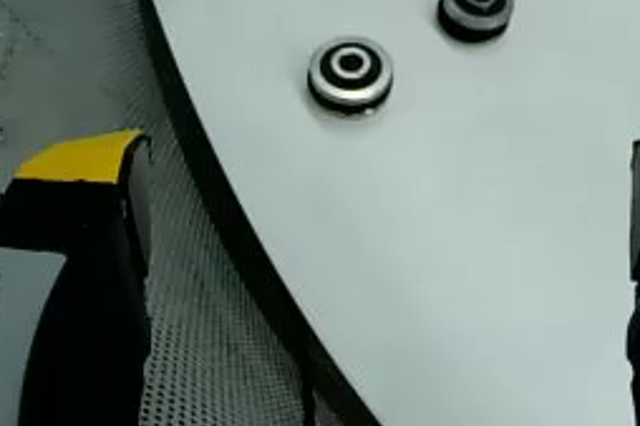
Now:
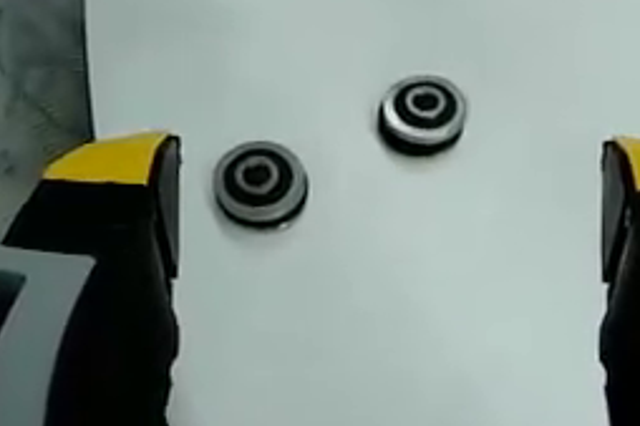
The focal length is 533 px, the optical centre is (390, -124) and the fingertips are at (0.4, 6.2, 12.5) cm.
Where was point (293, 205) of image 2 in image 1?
[380, 92]
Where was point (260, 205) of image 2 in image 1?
[351, 89]
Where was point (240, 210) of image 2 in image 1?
[332, 93]
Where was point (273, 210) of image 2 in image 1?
[362, 94]
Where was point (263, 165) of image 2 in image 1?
[355, 54]
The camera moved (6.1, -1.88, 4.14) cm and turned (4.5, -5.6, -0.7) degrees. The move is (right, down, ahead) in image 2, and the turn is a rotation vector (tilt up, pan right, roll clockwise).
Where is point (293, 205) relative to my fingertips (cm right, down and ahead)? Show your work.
Same point in image 1: (380, 92)
Lens distortion: too large to triangulate
Estimated depth ≈ 19.6 cm
Right of the camera ≈ -4.2 cm
Down from the camera ≈ 14.1 cm
Offset = (right, down, depth) − fingertips = (-4.2, 14.1, 19.6) − (0.4, 6.2, 12.5) = (-4.6, 7.9, 7.1) cm
Between the fingers? no
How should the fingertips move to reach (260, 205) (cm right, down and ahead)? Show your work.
Same point in image 1: (351, 89)
Lens distortion: too large to triangulate
Estimated depth ≈ 19.3 cm
Right of the camera ≈ -5.6 cm
Down from the camera ≈ 14.1 cm
Offset = (right, down, depth) − fingertips = (-5.6, 14.1, 19.3) − (0.4, 6.2, 12.5) = (-6.0, 7.9, 6.8) cm
Between the fingers? no
